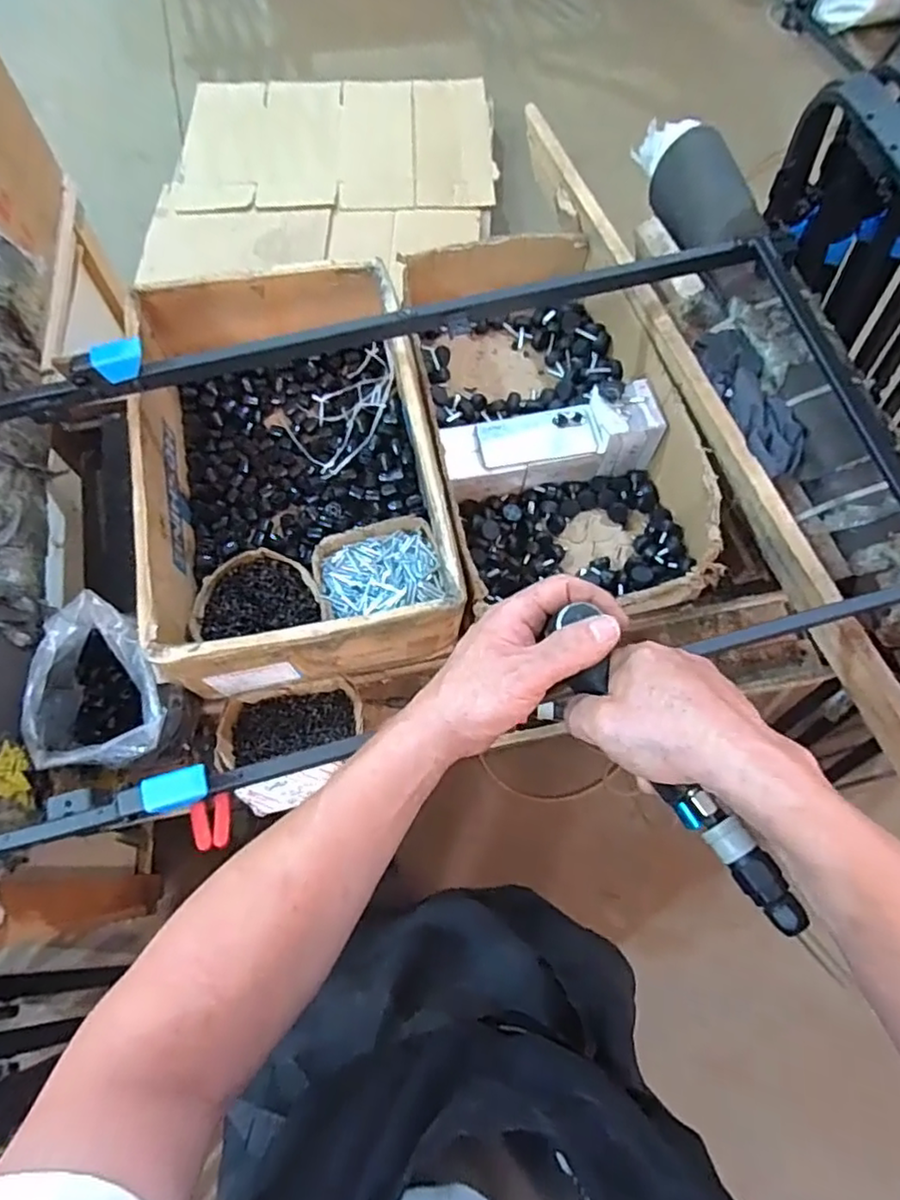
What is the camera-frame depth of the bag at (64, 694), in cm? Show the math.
Edge pixels: (88, 589), (88, 765)
Actual size across the line of sight ~ 20.3 cm
Size in pixels = 765 - 589 = 176 px
Focal length ~ 640 px
Distance = focal length * actual size / size in pixels = 640 * 20.3 / 176 = 73.8 cm
